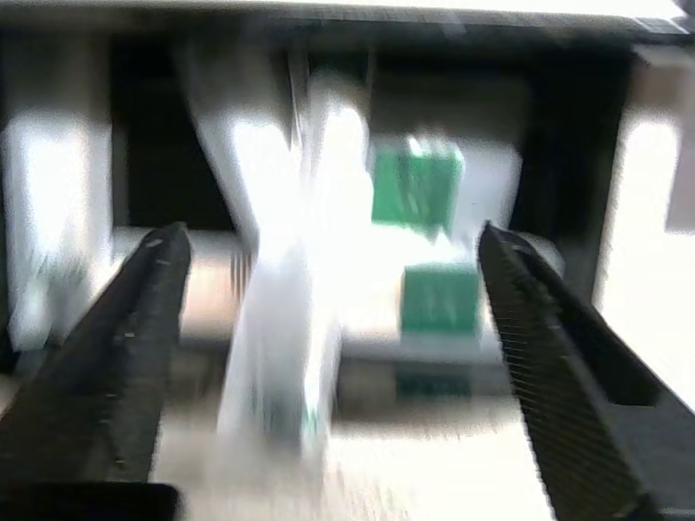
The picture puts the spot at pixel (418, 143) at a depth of 0.181 metres.
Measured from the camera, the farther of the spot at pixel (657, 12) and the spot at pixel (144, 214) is the spot at pixel (144, 214).
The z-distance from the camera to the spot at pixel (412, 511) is 0.234 metres.
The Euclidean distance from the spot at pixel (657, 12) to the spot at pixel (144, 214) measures 0.163 metres.
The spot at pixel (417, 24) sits 0.131 metres from the camera.
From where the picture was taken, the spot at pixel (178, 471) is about 0.222 metres away.
